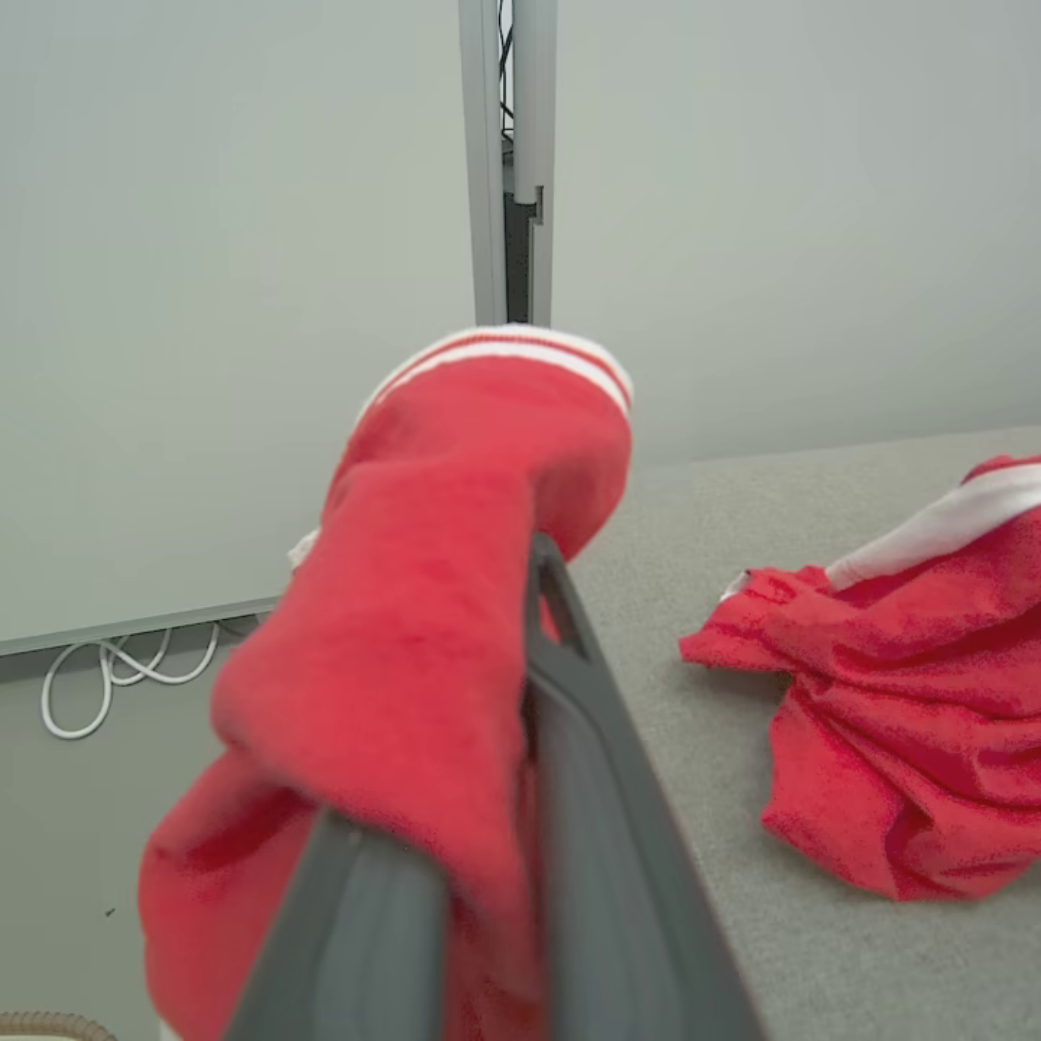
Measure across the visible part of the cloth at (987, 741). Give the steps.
Physical size ≈ 11.6 cm
Opposite edges: (891, 533), (1040, 856)
Apparent size = √((1040 - 891)² + (856 - 533)²) = 356 px
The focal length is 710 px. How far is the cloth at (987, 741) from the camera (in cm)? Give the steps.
Depth = focal length × physical size / apparent size = 710 × 11.6 / 356 = 23.1 cm
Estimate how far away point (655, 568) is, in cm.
39.9
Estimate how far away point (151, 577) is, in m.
0.768
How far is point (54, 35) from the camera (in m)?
0.497
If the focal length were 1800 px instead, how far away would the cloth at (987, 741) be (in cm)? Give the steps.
Depth = focal length × physical size / apparent size = 1800 × 11.6 / 356 = 58.7 cm
